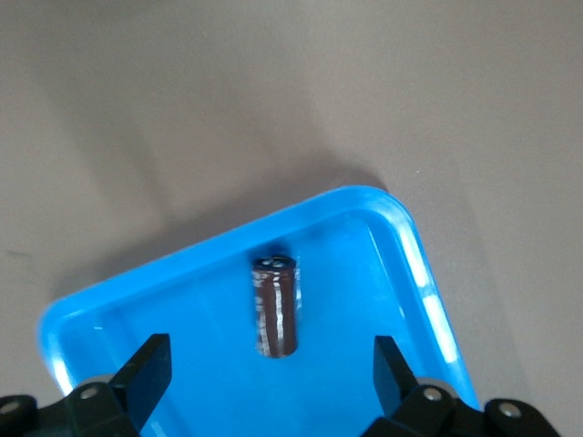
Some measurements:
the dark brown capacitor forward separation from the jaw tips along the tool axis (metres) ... 0.06
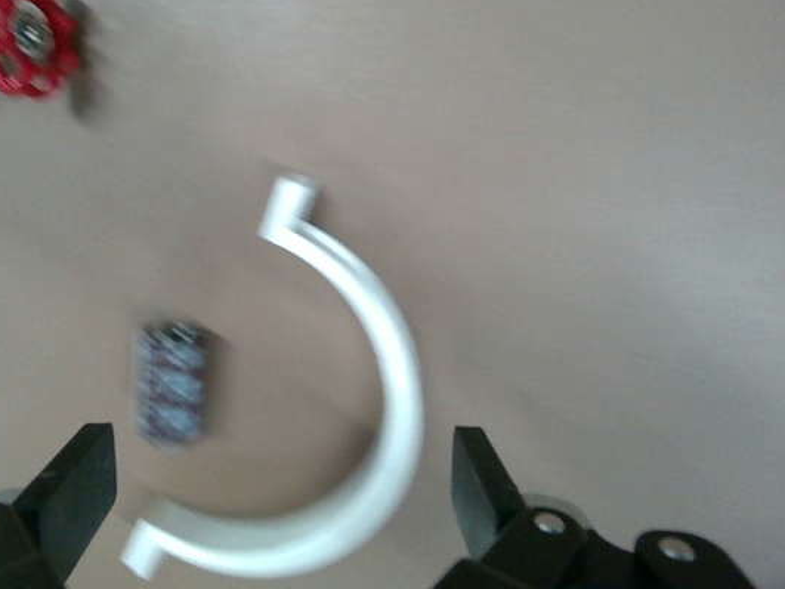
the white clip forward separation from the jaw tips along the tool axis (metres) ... 0.07
